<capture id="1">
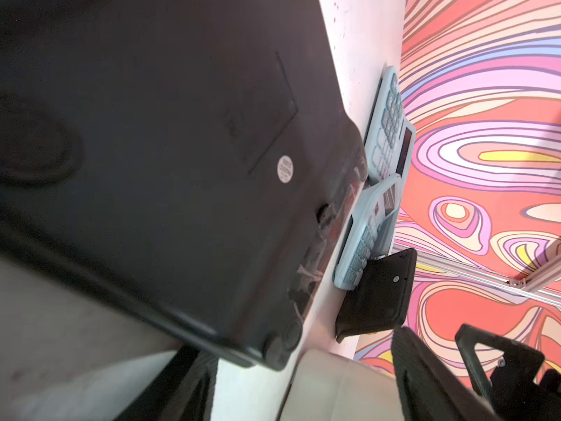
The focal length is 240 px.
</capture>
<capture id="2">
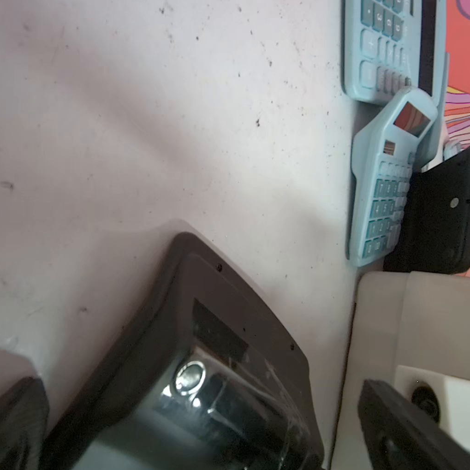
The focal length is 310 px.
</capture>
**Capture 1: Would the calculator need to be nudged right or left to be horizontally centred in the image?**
left

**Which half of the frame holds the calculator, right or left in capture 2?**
right

